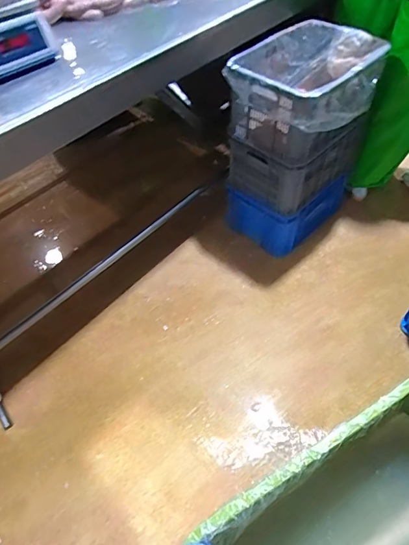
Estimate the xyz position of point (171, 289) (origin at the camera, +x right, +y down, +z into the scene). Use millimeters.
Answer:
(-140, 71, 1717)

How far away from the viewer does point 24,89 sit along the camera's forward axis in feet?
3.546

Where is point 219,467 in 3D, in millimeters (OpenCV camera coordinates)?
(46, 613, 1264)

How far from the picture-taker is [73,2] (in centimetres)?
128.6

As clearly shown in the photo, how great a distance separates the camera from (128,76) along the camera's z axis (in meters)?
1.087

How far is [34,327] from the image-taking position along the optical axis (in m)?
1.376

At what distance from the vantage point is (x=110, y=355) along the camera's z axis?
1529 mm

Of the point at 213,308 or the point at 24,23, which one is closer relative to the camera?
the point at 24,23

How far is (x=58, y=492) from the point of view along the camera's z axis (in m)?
1.242

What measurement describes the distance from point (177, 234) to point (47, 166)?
88.2cm

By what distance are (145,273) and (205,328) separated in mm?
393

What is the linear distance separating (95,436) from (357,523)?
0.909 meters

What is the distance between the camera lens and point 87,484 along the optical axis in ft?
4.129

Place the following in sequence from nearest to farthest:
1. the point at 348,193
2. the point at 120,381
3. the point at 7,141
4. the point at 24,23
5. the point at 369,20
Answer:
the point at 7,141 → the point at 24,23 → the point at 120,381 → the point at 369,20 → the point at 348,193

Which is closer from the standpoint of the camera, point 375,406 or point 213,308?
point 375,406

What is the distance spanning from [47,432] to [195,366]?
1.793ft

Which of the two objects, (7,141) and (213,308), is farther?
(213,308)

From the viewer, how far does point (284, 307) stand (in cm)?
165.2

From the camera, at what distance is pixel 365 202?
6.908ft

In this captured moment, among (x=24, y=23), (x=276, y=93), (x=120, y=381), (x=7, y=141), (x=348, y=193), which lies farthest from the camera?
(x=348, y=193)

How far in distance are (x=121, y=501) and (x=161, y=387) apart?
373mm

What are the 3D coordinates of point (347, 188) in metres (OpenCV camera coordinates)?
(0.733, -0.430, 2.058)

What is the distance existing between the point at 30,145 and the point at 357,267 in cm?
136.0
